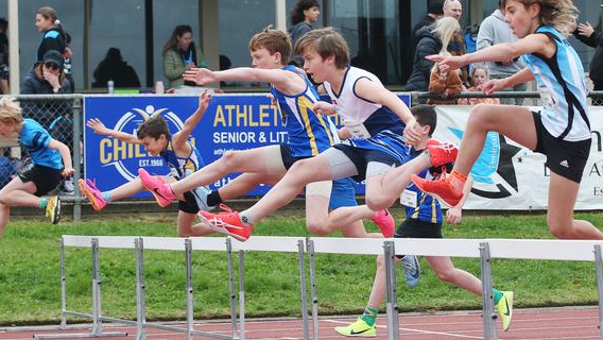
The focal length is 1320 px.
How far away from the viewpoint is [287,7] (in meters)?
23.0

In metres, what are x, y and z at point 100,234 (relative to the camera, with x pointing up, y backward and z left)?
(-0.77, -15.76, 2.40)

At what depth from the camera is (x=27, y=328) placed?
1323 centimetres

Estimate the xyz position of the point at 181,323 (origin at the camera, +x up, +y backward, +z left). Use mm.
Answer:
(-1580, -13605, 1241)

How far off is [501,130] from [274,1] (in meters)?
15.3

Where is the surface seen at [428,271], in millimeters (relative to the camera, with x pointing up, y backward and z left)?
(-1174, -15321, -1469)

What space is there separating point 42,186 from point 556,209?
7.35 metres

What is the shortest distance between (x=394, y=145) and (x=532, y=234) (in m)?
7.00

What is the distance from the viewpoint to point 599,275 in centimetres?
649

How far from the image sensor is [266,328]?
513 inches

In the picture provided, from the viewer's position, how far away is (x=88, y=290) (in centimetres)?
1443

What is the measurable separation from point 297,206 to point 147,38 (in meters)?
6.54

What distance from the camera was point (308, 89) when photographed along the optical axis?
34.0ft

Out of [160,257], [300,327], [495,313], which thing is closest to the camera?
[495,313]

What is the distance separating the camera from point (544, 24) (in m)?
8.26

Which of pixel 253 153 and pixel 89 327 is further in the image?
pixel 89 327

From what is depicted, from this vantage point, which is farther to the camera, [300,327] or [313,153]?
[300,327]

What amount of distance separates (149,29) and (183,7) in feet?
2.32

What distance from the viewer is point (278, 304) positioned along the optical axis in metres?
14.2

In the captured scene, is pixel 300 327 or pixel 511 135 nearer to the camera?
pixel 511 135

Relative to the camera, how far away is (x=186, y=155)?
12.8 meters

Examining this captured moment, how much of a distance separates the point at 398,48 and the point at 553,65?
15409 millimetres

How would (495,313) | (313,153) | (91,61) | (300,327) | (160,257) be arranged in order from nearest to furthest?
1. (495,313)
2. (313,153)
3. (300,327)
4. (160,257)
5. (91,61)
